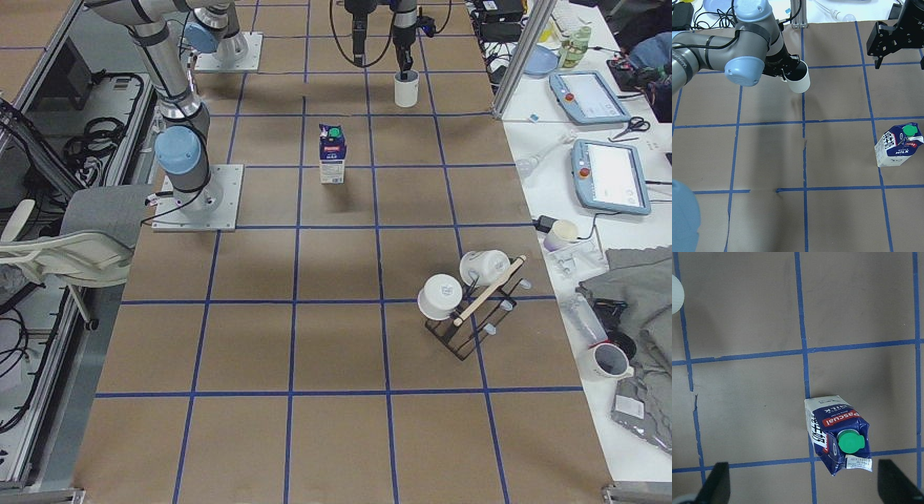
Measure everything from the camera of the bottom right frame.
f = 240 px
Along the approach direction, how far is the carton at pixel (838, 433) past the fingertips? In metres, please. about 0.183 metres
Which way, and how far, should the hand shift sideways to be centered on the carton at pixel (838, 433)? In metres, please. 0.065 metres to the right
